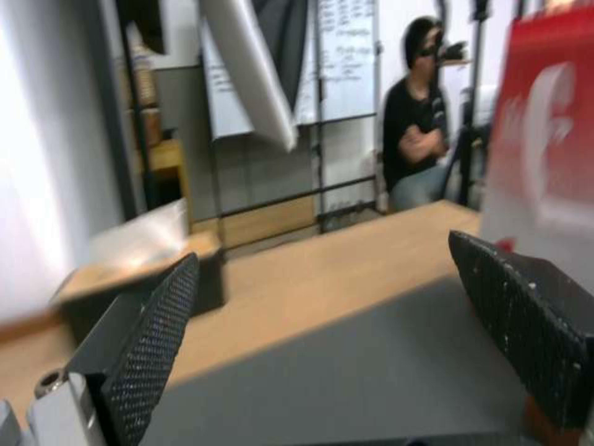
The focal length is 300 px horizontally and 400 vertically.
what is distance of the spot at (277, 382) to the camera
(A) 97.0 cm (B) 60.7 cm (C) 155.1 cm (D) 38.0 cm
D
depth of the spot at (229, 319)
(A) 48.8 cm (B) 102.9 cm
A
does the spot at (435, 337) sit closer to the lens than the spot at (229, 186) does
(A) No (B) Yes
B
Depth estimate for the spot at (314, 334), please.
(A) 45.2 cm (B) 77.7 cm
A
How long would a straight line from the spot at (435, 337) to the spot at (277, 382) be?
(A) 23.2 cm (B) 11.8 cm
A
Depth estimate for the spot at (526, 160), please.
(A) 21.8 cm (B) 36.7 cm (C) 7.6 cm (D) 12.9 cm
B
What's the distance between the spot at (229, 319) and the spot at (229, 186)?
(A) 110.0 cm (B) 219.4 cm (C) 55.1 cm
B
